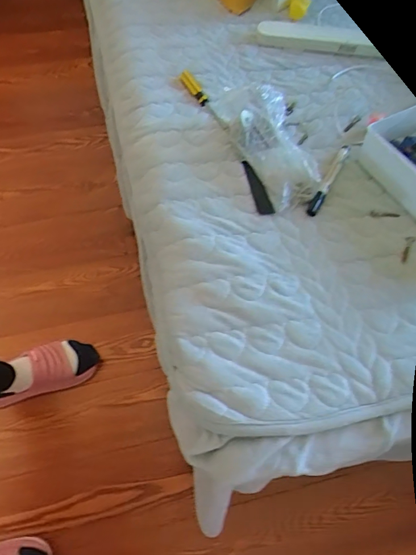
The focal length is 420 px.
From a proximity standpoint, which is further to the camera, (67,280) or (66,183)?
(66,183)

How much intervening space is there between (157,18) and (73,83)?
543 millimetres

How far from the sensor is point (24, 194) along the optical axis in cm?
113.0

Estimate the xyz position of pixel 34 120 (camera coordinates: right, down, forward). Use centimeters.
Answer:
(-50.0, -45.2, 122.3)

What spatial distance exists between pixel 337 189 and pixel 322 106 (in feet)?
0.586

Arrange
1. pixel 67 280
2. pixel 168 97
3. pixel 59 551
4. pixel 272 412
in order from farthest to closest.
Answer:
pixel 67 280
pixel 59 551
pixel 168 97
pixel 272 412

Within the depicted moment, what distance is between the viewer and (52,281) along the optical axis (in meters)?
1.002

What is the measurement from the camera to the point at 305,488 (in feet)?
2.736

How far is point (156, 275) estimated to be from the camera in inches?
21.57

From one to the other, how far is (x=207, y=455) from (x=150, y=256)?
262 mm

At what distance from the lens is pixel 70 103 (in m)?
1.201

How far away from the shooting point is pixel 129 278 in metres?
1.003

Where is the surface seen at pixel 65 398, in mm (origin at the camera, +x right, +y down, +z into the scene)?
(-299, 255, 888)

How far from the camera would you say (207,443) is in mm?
439

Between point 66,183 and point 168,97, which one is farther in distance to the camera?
point 66,183

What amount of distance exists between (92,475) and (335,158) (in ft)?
2.389

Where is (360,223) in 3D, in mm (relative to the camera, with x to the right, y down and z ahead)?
(207, -73, 573)

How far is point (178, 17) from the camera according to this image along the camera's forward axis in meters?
0.763

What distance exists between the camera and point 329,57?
753 mm

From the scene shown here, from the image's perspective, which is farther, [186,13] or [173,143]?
[186,13]

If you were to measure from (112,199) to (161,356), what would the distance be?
686 mm

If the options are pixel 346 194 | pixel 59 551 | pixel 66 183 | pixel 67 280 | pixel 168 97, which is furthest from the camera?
pixel 66 183

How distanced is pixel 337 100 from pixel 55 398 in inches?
30.75
